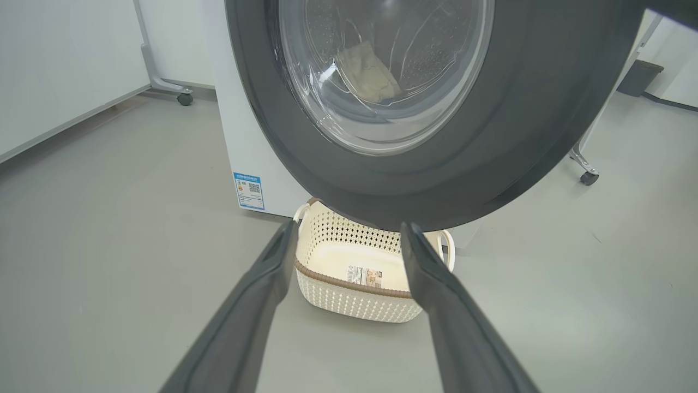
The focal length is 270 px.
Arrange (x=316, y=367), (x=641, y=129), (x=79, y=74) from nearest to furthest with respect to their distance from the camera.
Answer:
(x=316, y=367) < (x=79, y=74) < (x=641, y=129)

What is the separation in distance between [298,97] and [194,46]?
35.62 inches

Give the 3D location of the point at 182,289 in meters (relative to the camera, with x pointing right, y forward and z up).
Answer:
(-0.339, 0.529, -0.201)

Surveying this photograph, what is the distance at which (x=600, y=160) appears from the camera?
121.9 centimetres

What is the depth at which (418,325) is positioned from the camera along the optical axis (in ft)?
1.695

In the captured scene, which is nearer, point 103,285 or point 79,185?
point 103,285

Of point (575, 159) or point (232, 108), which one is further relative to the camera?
point (575, 159)

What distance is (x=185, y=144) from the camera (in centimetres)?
94.0

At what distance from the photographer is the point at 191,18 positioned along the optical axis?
0.973 metres

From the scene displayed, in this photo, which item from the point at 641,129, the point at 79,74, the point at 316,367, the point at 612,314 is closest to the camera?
the point at 316,367

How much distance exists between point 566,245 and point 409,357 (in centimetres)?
60.2

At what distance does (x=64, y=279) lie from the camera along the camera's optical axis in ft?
1.685

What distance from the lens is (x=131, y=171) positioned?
31.54 inches

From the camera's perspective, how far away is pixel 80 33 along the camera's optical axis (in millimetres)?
802

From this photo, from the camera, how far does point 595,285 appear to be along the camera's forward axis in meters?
0.643

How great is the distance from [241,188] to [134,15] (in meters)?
0.935

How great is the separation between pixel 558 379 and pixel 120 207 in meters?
1.054

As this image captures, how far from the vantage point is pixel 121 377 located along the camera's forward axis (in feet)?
1.322

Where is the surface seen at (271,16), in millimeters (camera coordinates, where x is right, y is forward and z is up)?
(-117, 395, 263)

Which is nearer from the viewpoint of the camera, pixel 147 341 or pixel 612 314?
pixel 147 341

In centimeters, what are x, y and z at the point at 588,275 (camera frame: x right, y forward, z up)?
(62.0, 66.5, -22.1)

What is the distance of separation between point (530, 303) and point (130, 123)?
1441mm

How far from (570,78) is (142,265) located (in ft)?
2.476
